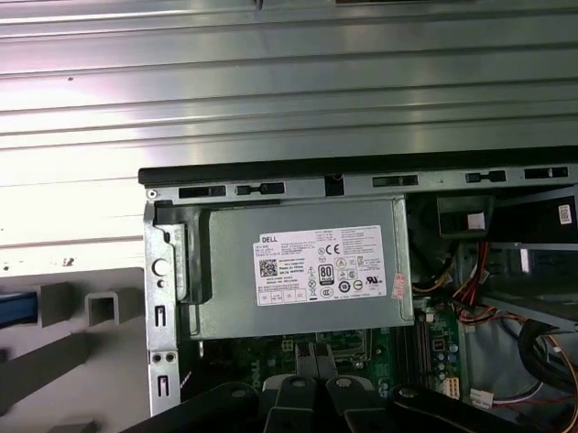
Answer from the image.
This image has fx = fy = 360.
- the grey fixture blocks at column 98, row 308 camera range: 334 mm
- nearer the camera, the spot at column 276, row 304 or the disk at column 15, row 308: the spot at column 276, row 304
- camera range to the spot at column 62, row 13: 387 mm
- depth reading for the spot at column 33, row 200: 375 mm
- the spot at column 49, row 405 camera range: 355 mm
